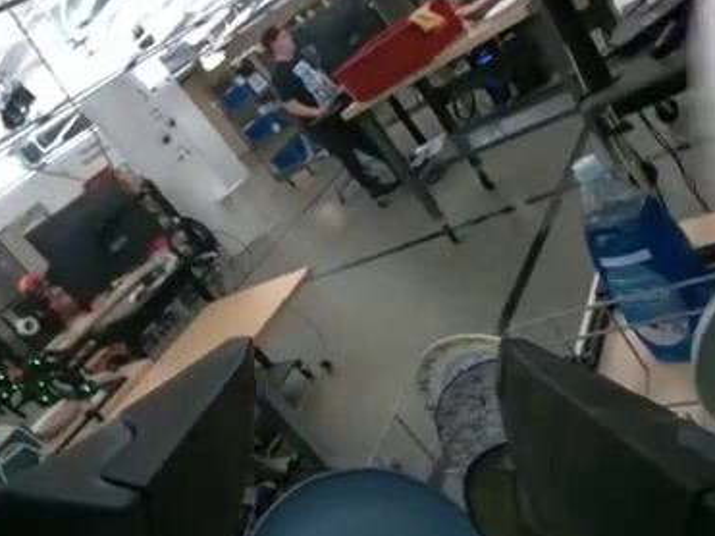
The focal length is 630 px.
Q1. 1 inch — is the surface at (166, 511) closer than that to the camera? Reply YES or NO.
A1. NO

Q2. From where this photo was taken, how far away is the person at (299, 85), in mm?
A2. 4475 millimeters

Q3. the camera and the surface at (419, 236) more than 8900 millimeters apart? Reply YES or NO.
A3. NO

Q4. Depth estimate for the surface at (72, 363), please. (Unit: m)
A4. 2.795 meters

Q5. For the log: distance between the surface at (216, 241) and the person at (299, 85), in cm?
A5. 178.3 centimeters

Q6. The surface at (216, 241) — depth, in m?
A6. 3.176 meters

